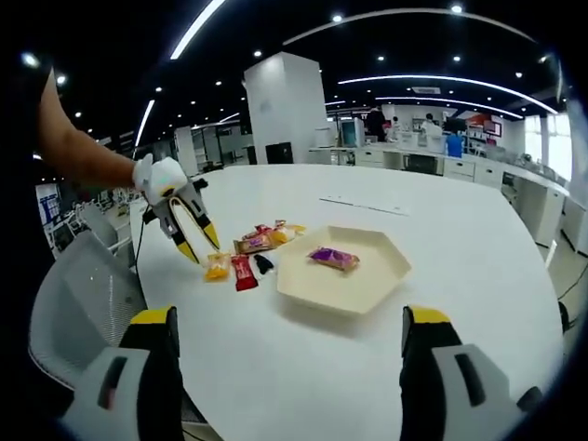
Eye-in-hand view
1. How far back from the lens is the spot at pixel x=289, y=380?
Measured from the camera, the spot at pixel x=289, y=380 is 15.4cm away.
2. Along the viewing direction, how far away is the spot at pixel x=212, y=185?
The picture puts the spot at pixel x=212, y=185 at a depth of 117.6cm.
3. Give me the range from the camera to the spot at pixel x=233, y=246.
From the lens, the spot at pixel x=233, y=246 is about 43.4cm away.
4. What's the depth to the spot at pixel x=196, y=217?
Looking through the camera, the spot at pixel x=196, y=217 is about 31.6cm away.
5. how far away is the spot at pixel x=197, y=167 from the spot at pixel x=289, y=380
Measured point to point, the spot at pixel x=289, y=380 and the spot at pixel x=197, y=167 are 630.5cm apart.
